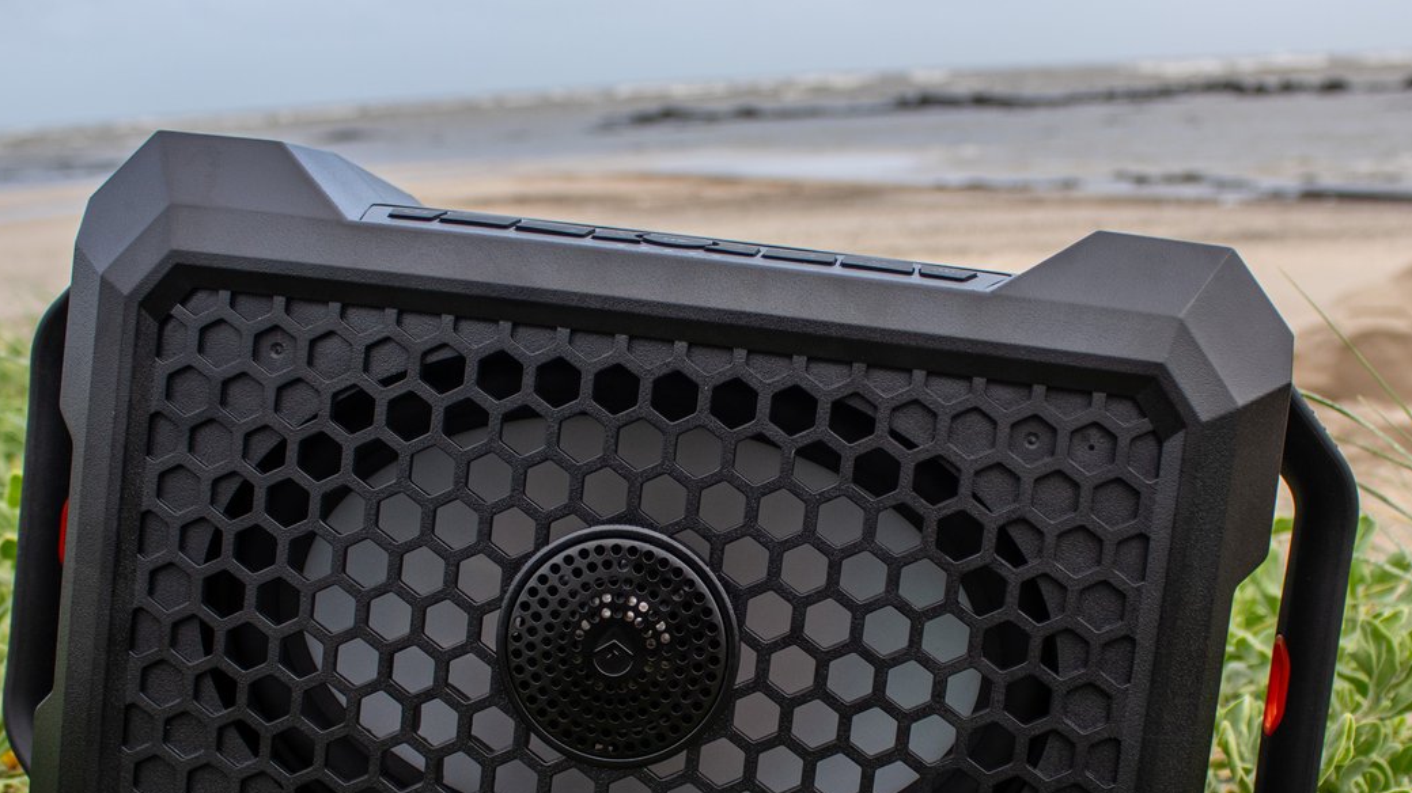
How far back from the lens is the rugged speaker housing, in millimetres? A rough figure will do. Answer in JSON. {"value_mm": 464}
